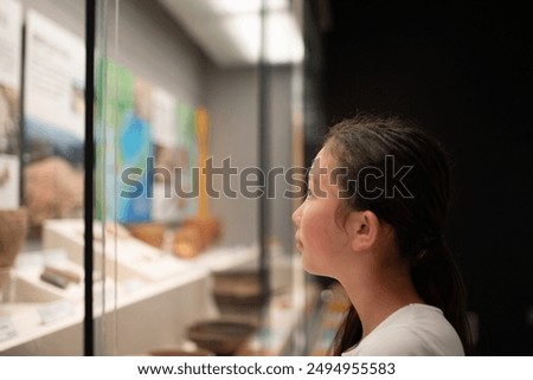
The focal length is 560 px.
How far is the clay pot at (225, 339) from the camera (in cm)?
145.4
